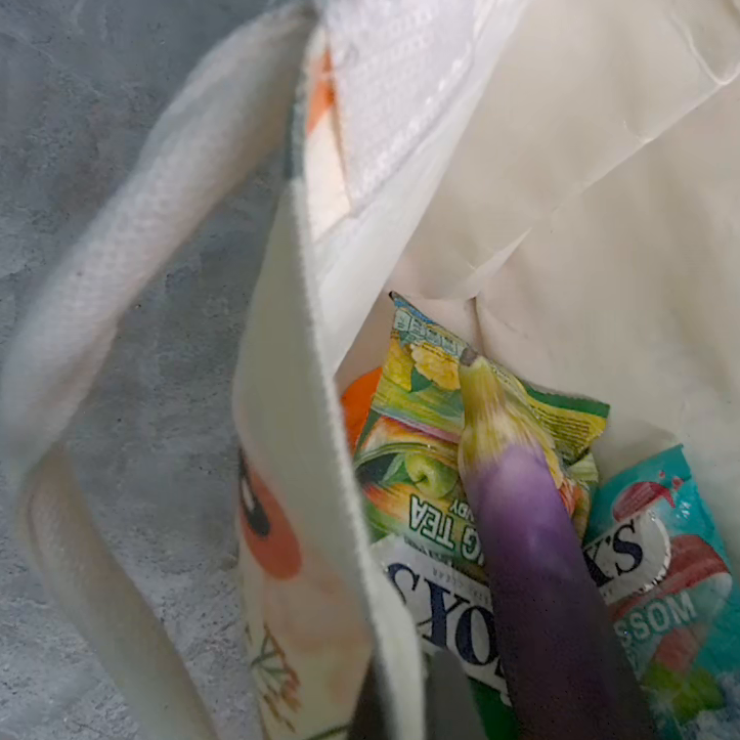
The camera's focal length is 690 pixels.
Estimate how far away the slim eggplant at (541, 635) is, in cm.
25.0
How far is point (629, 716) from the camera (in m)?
0.236
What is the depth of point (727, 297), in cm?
26.8
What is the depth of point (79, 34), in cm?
42.6
